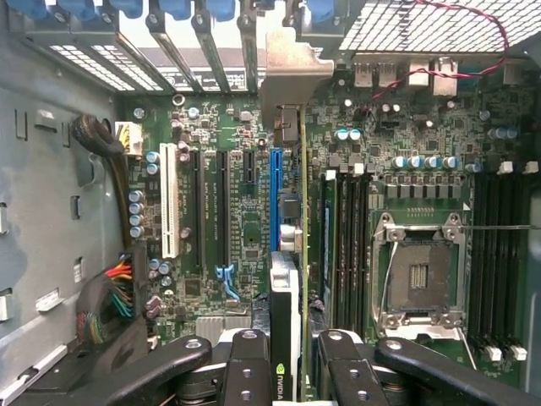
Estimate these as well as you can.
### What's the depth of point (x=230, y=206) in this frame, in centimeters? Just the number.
26.2

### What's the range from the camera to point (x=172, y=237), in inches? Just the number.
9.8

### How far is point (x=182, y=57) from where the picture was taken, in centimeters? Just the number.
18.2

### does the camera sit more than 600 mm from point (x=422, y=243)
No.

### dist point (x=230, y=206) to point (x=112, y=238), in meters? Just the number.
0.091

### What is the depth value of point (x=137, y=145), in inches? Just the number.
9.7

